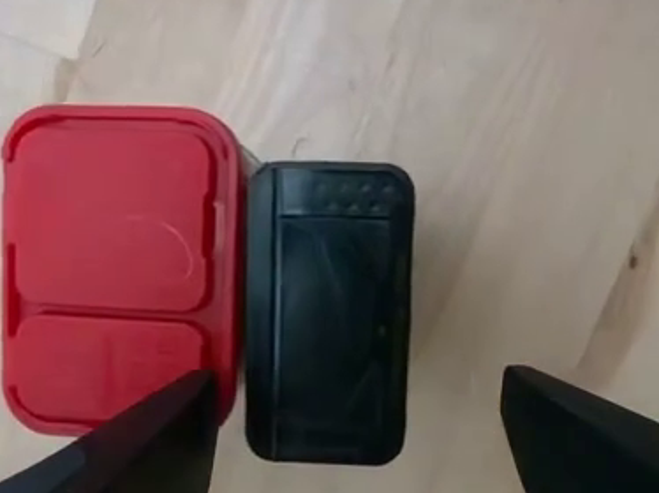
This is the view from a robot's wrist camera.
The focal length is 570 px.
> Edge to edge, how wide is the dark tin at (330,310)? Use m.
0.029 m
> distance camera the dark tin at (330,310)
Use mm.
103 mm
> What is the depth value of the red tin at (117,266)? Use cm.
10.5 cm
